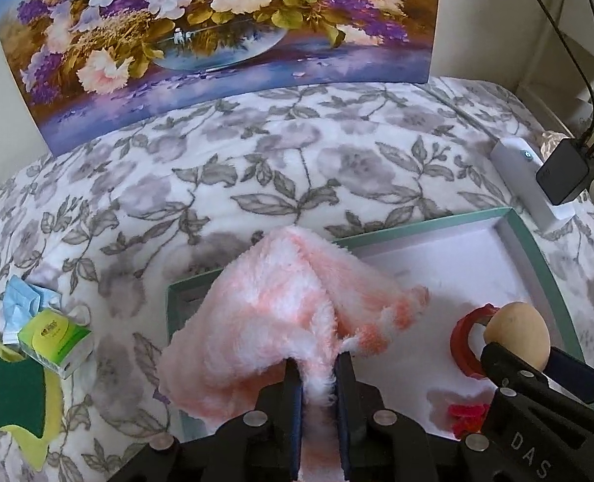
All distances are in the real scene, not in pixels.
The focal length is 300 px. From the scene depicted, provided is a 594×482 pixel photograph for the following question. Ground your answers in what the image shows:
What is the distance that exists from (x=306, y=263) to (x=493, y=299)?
6.60 inches

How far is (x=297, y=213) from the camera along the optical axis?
257 millimetres

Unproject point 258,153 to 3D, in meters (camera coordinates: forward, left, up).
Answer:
(0.299, 0.039, 0.091)

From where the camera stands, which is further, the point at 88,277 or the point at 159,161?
the point at 159,161

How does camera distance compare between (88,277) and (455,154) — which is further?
(455,154)

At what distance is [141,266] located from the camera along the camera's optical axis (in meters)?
0.24

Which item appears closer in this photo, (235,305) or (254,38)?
(235,305)

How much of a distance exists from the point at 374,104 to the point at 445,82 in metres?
0.16

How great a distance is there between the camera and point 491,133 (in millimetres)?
302

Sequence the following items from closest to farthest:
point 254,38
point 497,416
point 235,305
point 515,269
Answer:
point 497,416 < point 235,305 < point 515,269 < point 254,38

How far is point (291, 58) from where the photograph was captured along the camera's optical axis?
33.8cm

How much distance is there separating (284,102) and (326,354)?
0.32m

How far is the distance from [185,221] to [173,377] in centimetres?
15.9

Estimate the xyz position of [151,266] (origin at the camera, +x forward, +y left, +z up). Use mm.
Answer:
(240, 126, -19)

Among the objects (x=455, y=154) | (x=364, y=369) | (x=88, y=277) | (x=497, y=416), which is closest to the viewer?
(x=497, y=416)

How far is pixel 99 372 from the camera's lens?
0.19 meters

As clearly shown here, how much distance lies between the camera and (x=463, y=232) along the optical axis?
0.23m

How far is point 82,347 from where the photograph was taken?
0.19m

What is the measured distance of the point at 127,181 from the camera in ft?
0.99

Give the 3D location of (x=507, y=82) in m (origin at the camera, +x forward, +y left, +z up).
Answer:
(0.422, -0.396, 0.330)

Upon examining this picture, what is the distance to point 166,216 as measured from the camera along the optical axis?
26.7cm

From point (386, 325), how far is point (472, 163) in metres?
0.26

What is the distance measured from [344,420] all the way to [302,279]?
72 mm
